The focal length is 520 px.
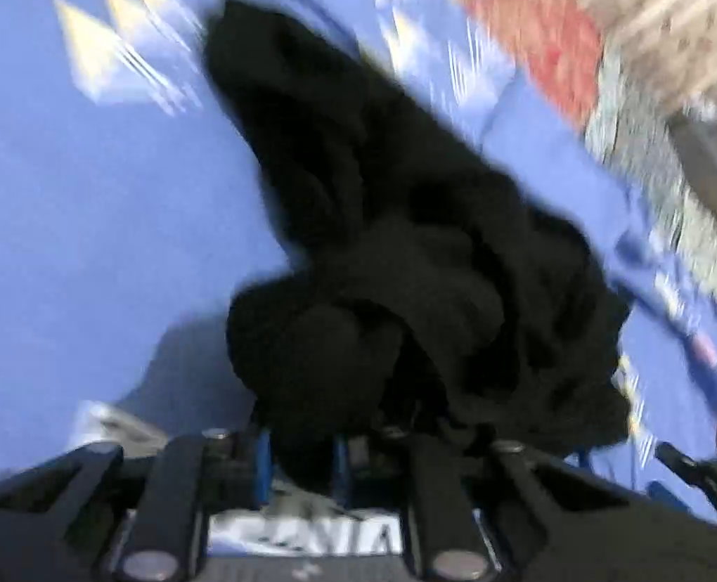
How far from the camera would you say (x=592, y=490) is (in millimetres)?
78

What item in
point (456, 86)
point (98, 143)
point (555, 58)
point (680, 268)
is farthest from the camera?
point (680, 268)

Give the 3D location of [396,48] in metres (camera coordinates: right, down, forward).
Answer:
(0.042, -0.238, 0.478)

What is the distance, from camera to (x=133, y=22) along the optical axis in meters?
0.263

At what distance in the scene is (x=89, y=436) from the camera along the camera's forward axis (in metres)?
0.163

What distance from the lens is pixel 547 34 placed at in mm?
638

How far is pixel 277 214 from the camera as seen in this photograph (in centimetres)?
28.2

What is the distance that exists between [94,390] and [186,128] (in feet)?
0.501

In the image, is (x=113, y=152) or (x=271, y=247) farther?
(x=271, y=247)

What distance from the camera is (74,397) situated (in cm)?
16.5

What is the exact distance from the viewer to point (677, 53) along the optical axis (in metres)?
1.127

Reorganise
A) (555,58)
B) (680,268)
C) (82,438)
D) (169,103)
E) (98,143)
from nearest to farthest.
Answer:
(82,438) → (98,143) → (169,103) → (555,58) → (680,268)

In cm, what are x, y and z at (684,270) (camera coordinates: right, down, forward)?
(55.0, -3.2, 75.6)

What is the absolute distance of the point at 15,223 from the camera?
17.3 centimetres

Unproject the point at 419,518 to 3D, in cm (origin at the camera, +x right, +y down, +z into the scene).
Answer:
(1.0, 3.3, 7.2)

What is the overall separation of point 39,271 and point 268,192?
0.459 feet

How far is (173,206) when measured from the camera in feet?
0.766

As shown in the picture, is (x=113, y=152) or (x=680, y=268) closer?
(x=113, y=152)

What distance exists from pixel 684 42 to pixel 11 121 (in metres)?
1.507

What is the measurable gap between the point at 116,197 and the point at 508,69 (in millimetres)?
480

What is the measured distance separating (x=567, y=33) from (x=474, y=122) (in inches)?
16.22

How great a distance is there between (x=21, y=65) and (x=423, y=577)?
26.4 cm
